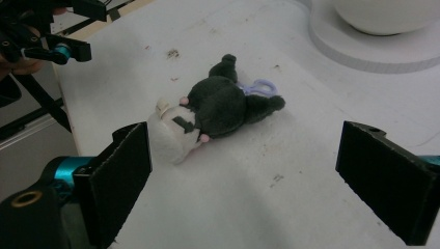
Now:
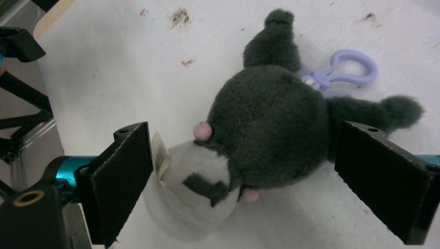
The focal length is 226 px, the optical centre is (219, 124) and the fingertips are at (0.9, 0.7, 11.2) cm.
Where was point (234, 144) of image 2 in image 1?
[199, 106]
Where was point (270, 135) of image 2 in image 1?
[216, 102]
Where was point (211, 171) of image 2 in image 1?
[186, 116]
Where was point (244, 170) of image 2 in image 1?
[202, 120]
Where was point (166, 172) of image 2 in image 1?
[164, 114]
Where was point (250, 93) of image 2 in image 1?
[209, 84]
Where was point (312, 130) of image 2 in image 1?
[235, 102]
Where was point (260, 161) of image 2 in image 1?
[211, 113]
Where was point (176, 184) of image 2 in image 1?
[169, 119]
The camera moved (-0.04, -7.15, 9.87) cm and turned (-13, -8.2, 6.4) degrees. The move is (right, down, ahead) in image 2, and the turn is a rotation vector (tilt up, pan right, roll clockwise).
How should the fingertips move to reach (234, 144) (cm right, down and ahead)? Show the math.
Match in image 1: (199, 106)
Lens distortion: small
With the camera's turn undone = (199, 106) rotated by (13, 8.2, -6.4) degrees = (226, 53)
Disparity in y = 53 − 144 = -91 px
Pixels from centre = 53 − 124 = -71 px
Depth = (focal length × move down − pixels from centre × move ahead) ÷ disparity = (226 × (-7.15) − (-71) × 9.87) ÷ (-91) = (-1615.9 − (-700.77)) ÷ (-91) = -915.13 ÷ (-91) = 10.1 cm
Right of the camera = (x − centre x) × depth ÷ focal length = (234 − 219) × 10.1 ÷ 226 = 0.7 cm
Down from the camera = (y − centre y) × depth ÷ focal length = (144 − 124) × 10.1 ÷ 226 = 0.9 cm
Offset = (right, down, depth) − fingertips = (0.7, 0.9, 10.1) − (0.9, 0.7, 11.2) = (-0.2, 0.2, -1.1) cm
Between the fingers? yes
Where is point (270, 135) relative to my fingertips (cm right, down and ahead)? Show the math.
Match in image 1: (216, 102)
Lens distortion: small
With the camera's turn undone = (216, 102) rotated by (13, 8.2, -6.4) degrees = (244, 46)
Disparity in y = 46 − 135 = -89 px
Pixels from centre = 46 − 124 = -78 px
Depth = (focal length × move down − pixels from centre × move ahead) ÷ disparity = (226 × (-7.15) − (-78) × 9.87) ÷ (-89) = (-1615.9 − (-769.86)) ÷ (-89) = -846.04 ÷ (-89) = 9.5 cm
Right of the camera = (x − centre x) × depth ÷ focal length = (270 − 219) × 9.5 ÷ 226 = 2.1 cm
Down from the camera = (y − centre y) × depth ÷ focal length = (135 − 124) × 9.5 ÷ 226 = 0.5 cm
Offset = (right, down, depth) − fingertips = (2.1, 0.5, 9.5) − (0.9, 0.7, 11.2) = (1.2, -0.2, -1.7) cm
Between the fingers? yes
